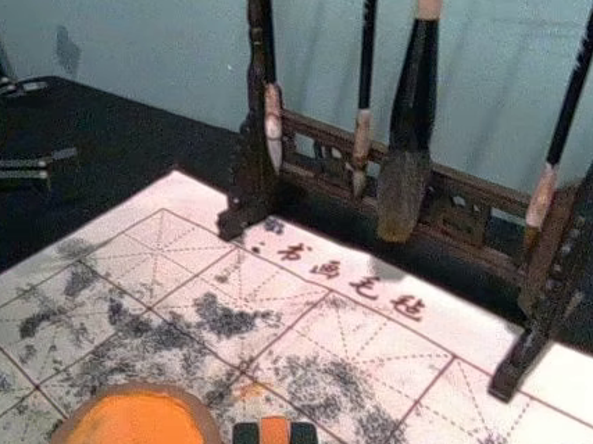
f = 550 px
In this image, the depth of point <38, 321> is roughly 40 cm.
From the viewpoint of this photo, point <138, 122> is 68 cm away.
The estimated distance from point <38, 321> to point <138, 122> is 34 cm.
